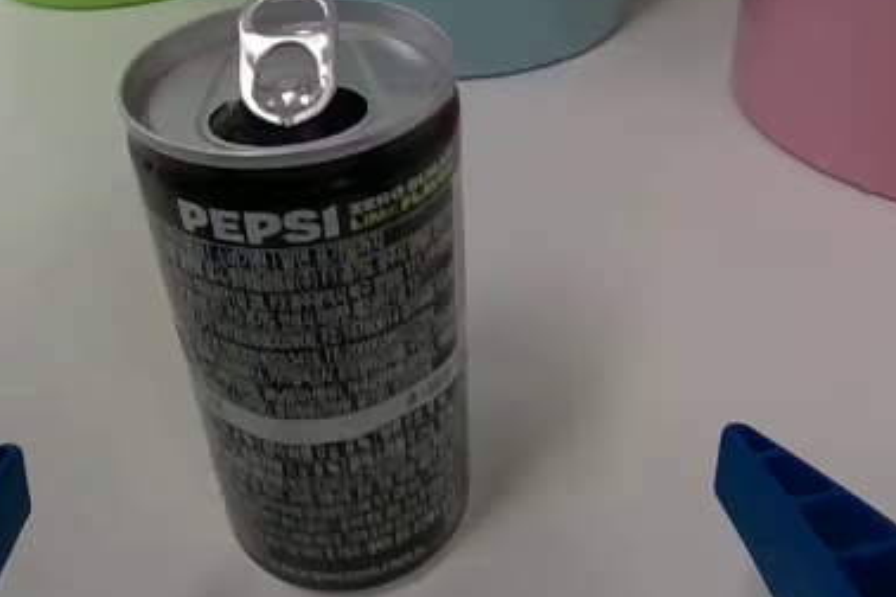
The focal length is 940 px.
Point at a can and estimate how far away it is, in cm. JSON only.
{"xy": [304, 195], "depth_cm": 12.7}
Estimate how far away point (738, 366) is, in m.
0.223
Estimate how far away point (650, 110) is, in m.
0.324
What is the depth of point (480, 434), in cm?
21.2
